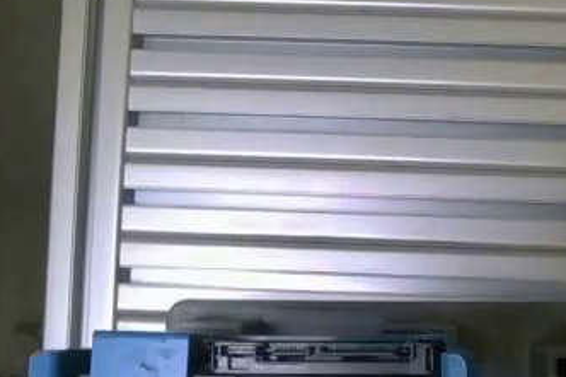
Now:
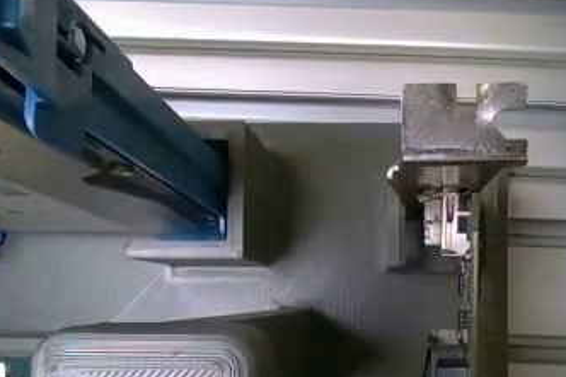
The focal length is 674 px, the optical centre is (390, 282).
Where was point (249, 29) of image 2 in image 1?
[428, 233]
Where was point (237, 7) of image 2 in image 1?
[420, 217]
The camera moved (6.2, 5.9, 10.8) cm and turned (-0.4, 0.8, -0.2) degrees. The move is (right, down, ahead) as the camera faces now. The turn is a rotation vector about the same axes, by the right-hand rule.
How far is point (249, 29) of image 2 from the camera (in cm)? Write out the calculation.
In image 1: (428, 233)
Lens distortion: small
Without the rotation = (428, 233) rotated by (0.4, -0.8, 0.2) degrees = (419, 228)
Parallax in y = 228 - 29 = 199 px
Pixels from centre = 228 - 282 = -54 px
Depth = (focal length * move down - pixels from centre * move ahead) / parallax = (674 * 5.9 - (-54) * 10.8) / 199 = (3976.6 - (-583.2)) / 199 = 4559.8 / 199 = 22.9 cm
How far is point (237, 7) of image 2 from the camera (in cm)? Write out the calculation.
In image 1: (420, 217)
Lens distortion: small
Without the rotation = (420, 217) rotated by (0.4, -0.8, 0.2) degrees = (411, 212)
Parallax in y = 212 - 7 = 205 px
Pixels from centre = 212 - 282 = -70 px
Depth = (focal length * move down - pixels from centre * move ahead) / parallax = (674 * 5.9 - (-70) * 10.8) / 205 = (3976.6 - (-756)) / 205 = 4732.6 / 205 = 23.1 cm
